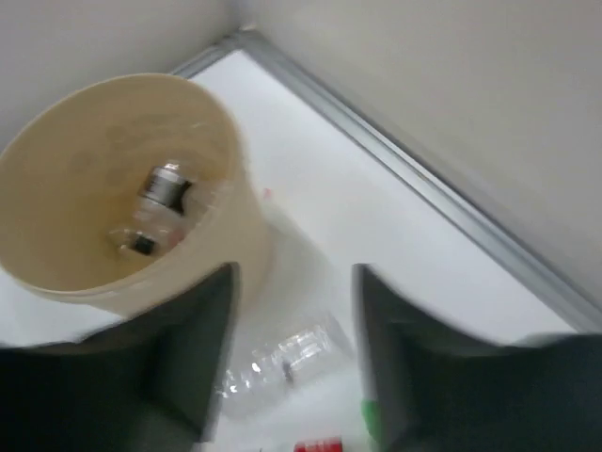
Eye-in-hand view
TCP lateral offset to the bin at x=235, y=169	Left 5.8cm
fingers to the bin at x=235, y=169 forward along the approach axis	15.6cm
